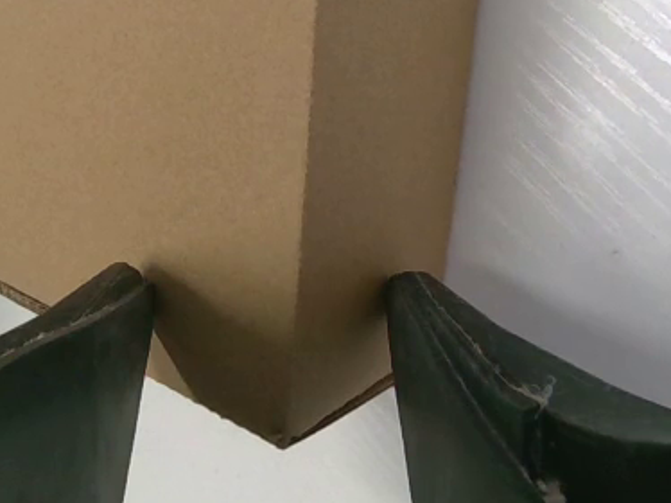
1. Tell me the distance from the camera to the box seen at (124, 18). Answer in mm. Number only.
141
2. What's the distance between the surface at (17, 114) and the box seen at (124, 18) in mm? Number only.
47
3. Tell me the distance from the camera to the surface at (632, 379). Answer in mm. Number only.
157
